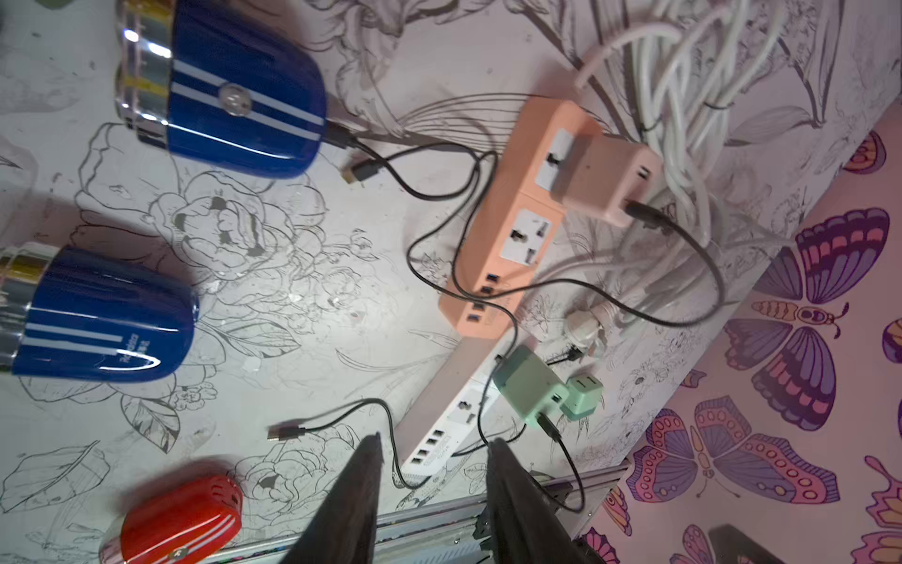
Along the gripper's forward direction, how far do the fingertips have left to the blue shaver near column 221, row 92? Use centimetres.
7.2 cm

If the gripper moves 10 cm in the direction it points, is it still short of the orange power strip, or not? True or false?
true

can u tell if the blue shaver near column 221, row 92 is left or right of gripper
left

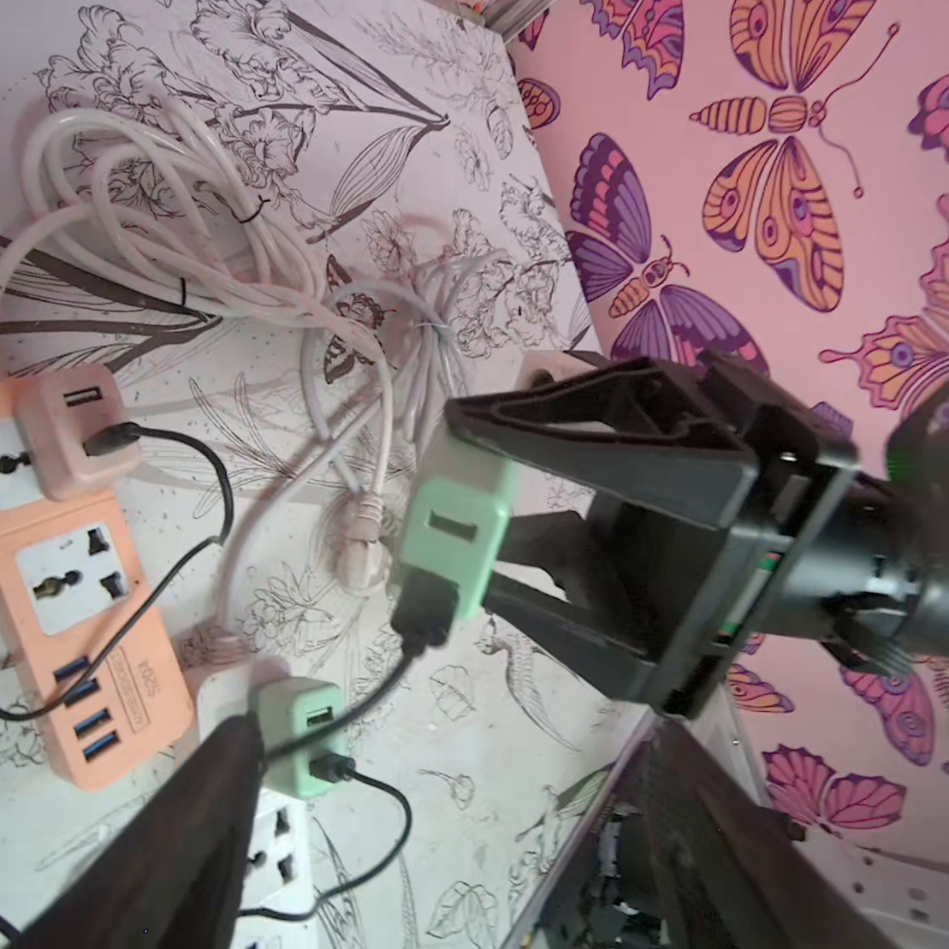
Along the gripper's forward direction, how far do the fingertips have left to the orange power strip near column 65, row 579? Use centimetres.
12.2 cm

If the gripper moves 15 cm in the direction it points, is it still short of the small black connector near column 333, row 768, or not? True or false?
false

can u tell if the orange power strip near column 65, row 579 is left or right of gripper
left

